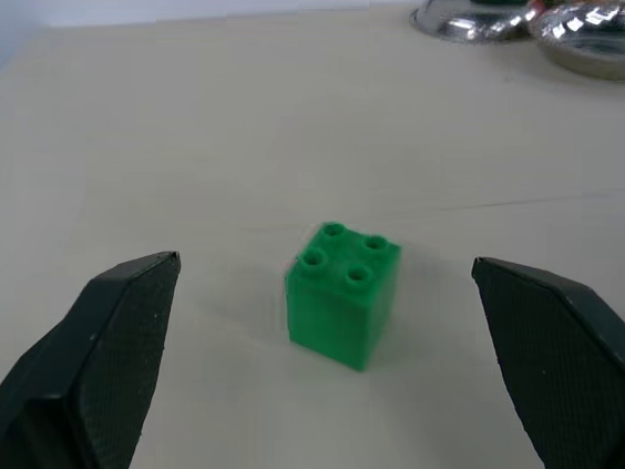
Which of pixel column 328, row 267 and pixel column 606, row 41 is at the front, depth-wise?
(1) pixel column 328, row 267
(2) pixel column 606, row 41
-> (1) pixel column 328, row 267
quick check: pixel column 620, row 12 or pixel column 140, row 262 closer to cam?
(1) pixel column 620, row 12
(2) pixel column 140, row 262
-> (2) pixel column 140, row 262
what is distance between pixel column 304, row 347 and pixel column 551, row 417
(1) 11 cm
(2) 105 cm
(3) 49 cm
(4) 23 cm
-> (1) 11 cm
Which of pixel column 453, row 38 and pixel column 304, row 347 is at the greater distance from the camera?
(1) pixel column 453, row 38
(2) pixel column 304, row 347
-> (1) pixel column 453, row 38
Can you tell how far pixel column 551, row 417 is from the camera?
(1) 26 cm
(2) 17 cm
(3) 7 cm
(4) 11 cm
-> (3) 7 cm
